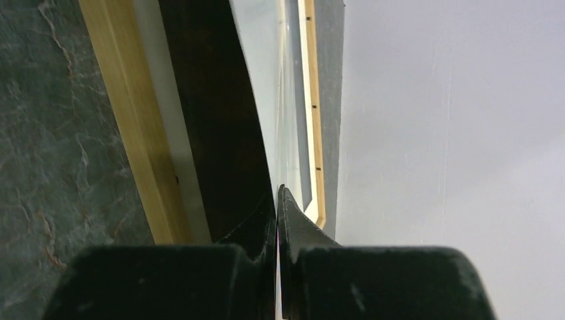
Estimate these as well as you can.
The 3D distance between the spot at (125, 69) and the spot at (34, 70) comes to 0.037 meters.
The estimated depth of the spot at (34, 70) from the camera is 0.111 meters.
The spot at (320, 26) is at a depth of 0.484 meters.
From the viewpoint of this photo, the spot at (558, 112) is 0.564 meters away.
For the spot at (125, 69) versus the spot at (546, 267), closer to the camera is the spot at (125, 69).
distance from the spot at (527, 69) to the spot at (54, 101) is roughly 0.771 meters
